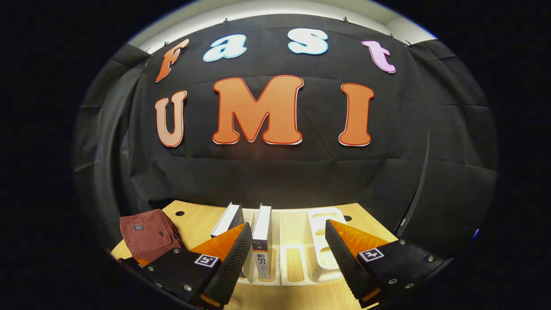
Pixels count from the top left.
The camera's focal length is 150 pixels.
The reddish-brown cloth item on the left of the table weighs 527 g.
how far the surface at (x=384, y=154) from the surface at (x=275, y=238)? 0.640 m
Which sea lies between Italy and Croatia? The Adriatic Sea lies between Italy and Croatia.
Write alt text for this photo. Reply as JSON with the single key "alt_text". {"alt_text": "Fisheye view of a gripper over a wooden table, with colourful letters on a black curtain behind it"}
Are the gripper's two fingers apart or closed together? Apart.
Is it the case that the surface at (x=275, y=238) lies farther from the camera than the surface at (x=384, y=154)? nope
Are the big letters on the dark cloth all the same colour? No, they differ.
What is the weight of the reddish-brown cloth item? The reddish-brown cloth item weighs 527 g.
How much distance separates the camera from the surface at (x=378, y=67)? 0.454 m
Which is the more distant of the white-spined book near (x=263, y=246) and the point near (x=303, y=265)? the point near (x=303, y=265)
